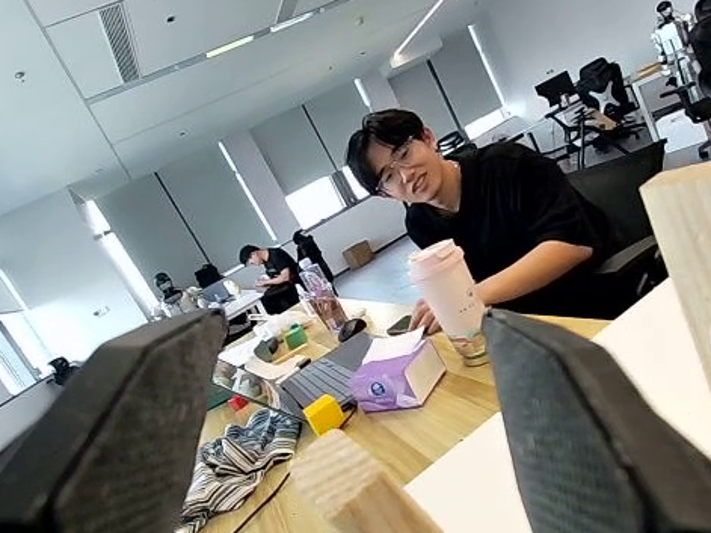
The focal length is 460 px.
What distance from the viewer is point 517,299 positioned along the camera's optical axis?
3.334ft

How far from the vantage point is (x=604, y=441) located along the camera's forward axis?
57mm

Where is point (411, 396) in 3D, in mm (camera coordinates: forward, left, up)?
(652, -80, -187)

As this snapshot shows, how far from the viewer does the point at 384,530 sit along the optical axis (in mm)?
111

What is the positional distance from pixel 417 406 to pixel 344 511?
0.57 m

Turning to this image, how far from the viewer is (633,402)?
6.2 cm

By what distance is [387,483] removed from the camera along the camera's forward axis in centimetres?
11.3

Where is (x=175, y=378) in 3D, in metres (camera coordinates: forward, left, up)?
(0.076, 0.030, -0.019)

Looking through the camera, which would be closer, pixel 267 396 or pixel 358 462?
pixel 358 462

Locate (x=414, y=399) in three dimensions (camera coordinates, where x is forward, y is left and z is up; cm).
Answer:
(64.9, -8.4, -19.0)

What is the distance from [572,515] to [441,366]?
0.66 m

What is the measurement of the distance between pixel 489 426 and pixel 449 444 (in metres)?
0.06

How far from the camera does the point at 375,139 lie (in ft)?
3.42

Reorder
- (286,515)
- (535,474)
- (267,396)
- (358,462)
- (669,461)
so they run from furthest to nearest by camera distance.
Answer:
1. (267,396)
2. (286,515)
3. (358,462)
4. (535,474)
5. (669,461)

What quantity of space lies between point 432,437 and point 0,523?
57.0 cm

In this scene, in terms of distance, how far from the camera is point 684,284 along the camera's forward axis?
0.591 feet

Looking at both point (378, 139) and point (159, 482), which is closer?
point (159, 482)

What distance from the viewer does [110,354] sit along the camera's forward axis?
68 millimetres

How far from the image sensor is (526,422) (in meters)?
0.08

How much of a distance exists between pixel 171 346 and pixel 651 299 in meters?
0.66

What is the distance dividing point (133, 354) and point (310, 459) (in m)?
0.08

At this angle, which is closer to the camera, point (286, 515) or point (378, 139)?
point (286, 515)

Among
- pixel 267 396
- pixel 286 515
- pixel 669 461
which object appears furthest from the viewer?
pixel 267 396
